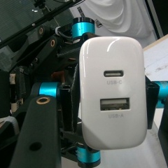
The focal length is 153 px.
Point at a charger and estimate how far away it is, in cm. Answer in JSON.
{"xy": [114, 94], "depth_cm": 7.1}
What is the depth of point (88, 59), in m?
0.072
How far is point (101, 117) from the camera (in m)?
0.072
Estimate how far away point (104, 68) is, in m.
0.071
